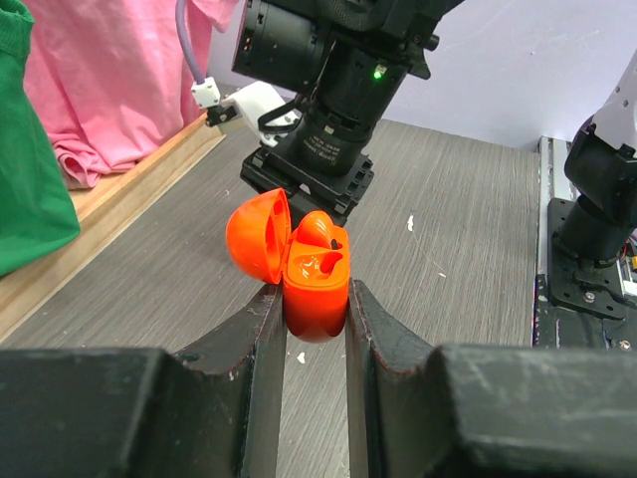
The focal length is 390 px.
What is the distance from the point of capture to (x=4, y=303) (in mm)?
339

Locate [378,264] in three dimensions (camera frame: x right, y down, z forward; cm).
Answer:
(6.7, 2.6, 43.9)

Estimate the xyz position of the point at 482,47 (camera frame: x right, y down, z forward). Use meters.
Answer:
(0.270, -0.320, 0.640)

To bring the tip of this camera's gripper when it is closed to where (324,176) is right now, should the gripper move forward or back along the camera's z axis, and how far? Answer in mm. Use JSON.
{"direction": "forward", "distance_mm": 177}

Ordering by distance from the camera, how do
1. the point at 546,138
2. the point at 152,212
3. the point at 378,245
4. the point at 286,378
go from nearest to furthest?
the point at 286,378, the point at 378,245, the point at 152,212, the point at 546,138

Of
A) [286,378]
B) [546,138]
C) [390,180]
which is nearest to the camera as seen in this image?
[286,378]

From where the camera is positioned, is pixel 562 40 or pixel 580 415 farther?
pixel 562 40

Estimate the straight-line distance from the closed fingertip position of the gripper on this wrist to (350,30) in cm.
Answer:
17.9

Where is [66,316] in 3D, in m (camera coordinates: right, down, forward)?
(-0.242, 0.072, 0.370)

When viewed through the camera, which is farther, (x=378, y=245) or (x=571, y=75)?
(x=571, y=75)

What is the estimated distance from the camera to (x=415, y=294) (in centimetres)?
40.8

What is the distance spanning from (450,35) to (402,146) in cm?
20.3

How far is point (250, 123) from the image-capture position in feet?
1.080

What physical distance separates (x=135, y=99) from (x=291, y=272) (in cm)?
51.4

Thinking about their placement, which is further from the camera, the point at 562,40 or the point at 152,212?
the point at 562,40

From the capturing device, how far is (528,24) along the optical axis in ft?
1.968

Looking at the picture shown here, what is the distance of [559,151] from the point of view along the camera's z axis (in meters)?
0.650

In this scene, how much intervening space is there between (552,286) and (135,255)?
456 mm

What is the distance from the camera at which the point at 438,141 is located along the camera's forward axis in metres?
0.663

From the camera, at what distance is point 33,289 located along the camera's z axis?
0.364 metres

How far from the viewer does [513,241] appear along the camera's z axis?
0.478 meters

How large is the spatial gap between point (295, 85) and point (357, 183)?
0.348 ft

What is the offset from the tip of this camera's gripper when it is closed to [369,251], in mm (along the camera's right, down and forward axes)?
(61, -5, 304)

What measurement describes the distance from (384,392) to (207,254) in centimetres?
41.0

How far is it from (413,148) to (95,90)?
48.0cm

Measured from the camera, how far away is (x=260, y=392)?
0.258 ft

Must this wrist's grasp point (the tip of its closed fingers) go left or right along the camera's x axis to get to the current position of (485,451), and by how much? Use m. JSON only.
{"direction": "right", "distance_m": 0.016}
